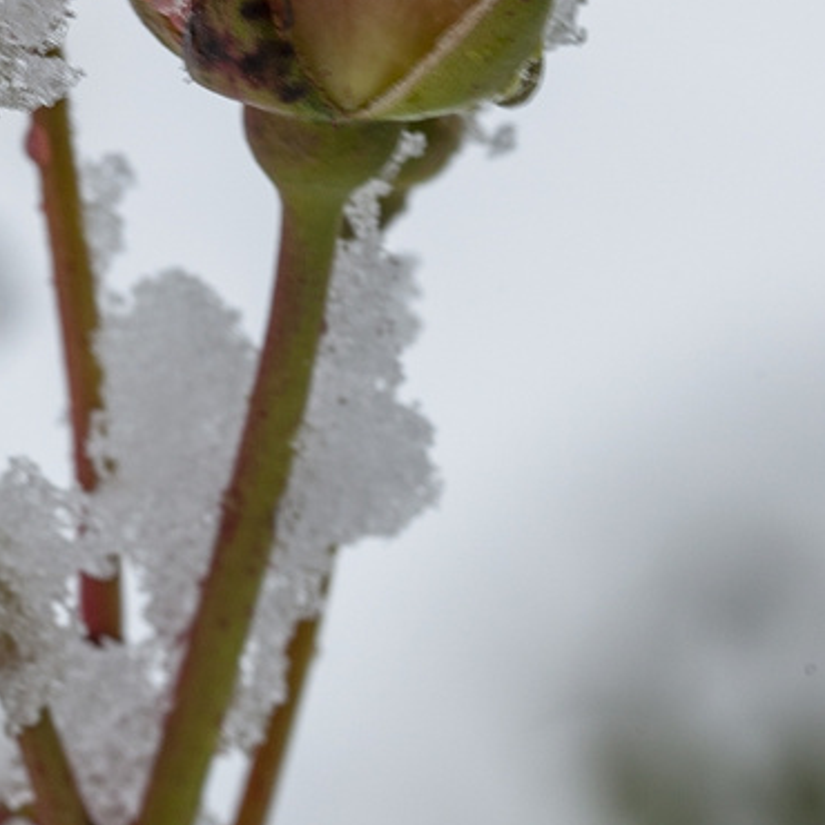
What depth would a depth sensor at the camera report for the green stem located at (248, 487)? 24 cm
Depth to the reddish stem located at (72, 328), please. 27 cm
